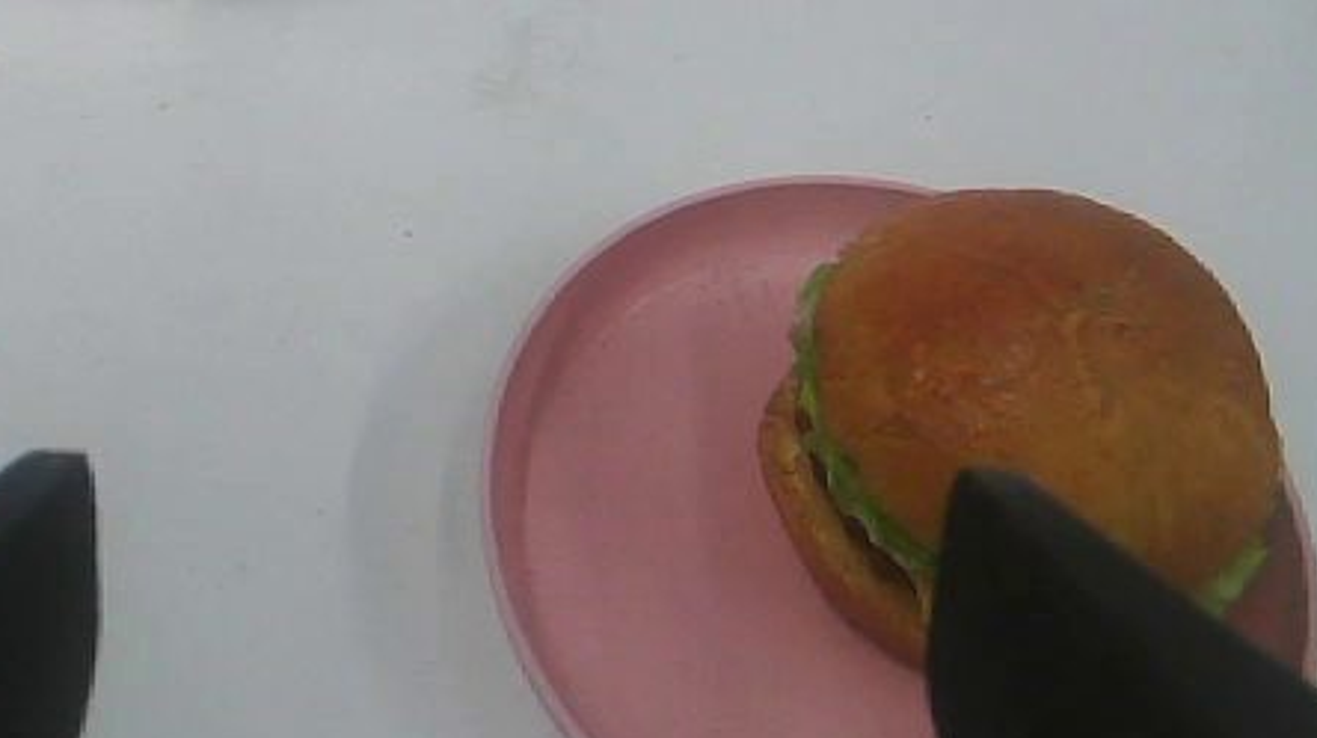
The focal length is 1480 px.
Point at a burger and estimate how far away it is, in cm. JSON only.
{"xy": [1039, 416], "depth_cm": 29.7}
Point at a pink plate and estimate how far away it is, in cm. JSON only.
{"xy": [624, 558], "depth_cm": 37.4}
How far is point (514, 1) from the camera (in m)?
0.534
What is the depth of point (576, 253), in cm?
45.4
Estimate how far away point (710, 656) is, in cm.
35.7
